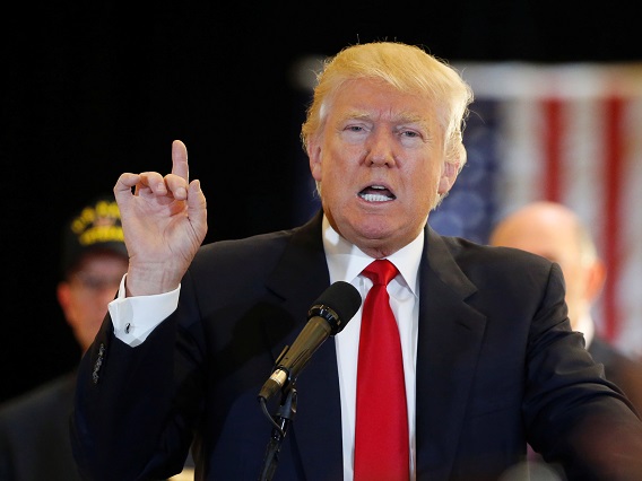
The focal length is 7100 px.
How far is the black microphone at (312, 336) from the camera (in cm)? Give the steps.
Opposite edges: (353, 286), (258, 396)
Actual span across the line of sight ≈ 16.0 cm
Apparent span = sqrt((353 - 258)^2 + (396 - 286)^2) = 145 px
Depth = focal length * actual span / apparent span = 7100 * 16.0 / 145 = 783.4 cm
